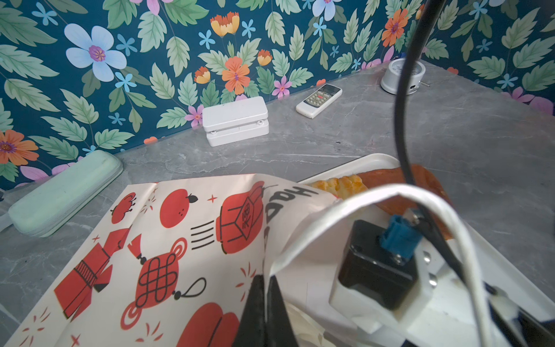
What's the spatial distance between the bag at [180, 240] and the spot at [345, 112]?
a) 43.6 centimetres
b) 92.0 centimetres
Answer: a) 43.6 centimetres
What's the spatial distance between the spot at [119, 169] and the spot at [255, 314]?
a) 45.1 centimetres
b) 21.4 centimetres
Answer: a) 45.1 centimetres
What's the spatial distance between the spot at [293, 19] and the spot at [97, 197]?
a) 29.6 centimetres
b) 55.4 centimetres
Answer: b) 55.4 centimetres
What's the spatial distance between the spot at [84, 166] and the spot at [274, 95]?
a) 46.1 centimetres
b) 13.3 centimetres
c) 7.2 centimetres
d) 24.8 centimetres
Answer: a) 46.1 centimetres
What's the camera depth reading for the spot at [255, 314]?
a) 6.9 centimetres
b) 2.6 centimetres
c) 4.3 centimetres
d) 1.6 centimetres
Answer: a) 6.9 centimetres
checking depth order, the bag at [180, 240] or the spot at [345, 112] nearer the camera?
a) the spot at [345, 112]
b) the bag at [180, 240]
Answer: b) the bag at [180, 240]
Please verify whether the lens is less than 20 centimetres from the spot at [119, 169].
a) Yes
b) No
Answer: b) No
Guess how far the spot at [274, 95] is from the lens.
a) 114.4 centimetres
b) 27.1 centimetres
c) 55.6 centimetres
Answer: c) 55.6 centimetres
